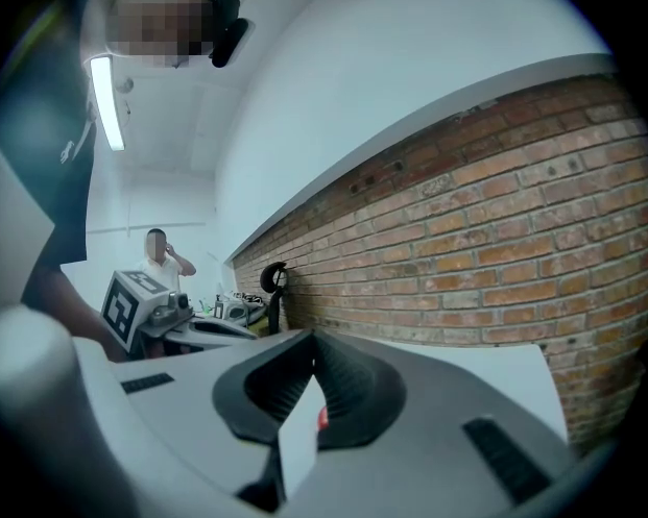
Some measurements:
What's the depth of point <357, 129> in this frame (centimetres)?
39.4 centimetres

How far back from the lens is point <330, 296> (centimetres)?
75.5 centimetres

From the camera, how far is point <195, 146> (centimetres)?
154.1 centimetres

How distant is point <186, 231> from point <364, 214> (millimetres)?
2469 millimetres

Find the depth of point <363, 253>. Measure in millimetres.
599 millimetres

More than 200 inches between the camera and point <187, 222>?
No

